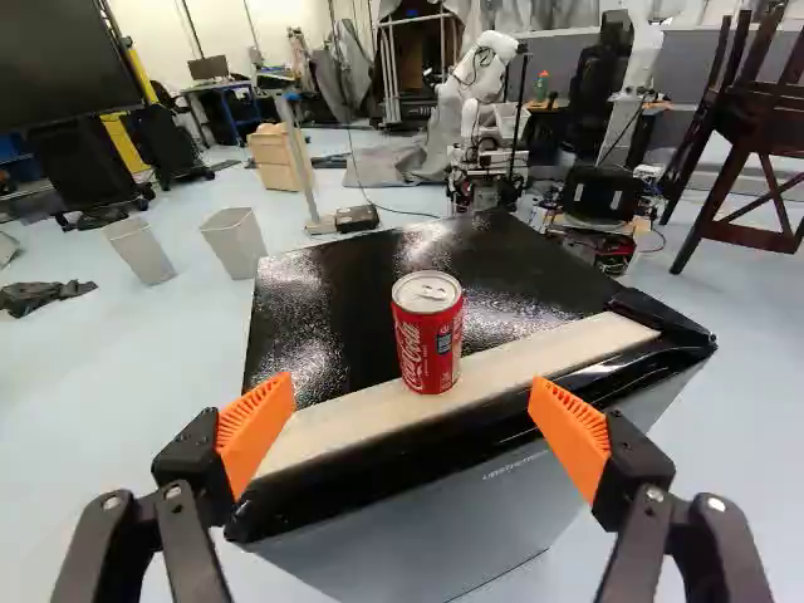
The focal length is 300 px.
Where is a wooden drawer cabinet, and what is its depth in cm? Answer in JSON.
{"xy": [279, 162], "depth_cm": 316.7}
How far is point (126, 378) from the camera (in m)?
1.377
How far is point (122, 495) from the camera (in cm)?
9.9
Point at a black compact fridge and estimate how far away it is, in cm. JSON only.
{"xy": [315, 315], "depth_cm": 38.9}
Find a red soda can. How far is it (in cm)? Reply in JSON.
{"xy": [427, 341], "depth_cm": 23.6}
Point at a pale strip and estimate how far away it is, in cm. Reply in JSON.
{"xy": [328, 434], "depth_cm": 26.6}
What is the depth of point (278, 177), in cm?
331.3
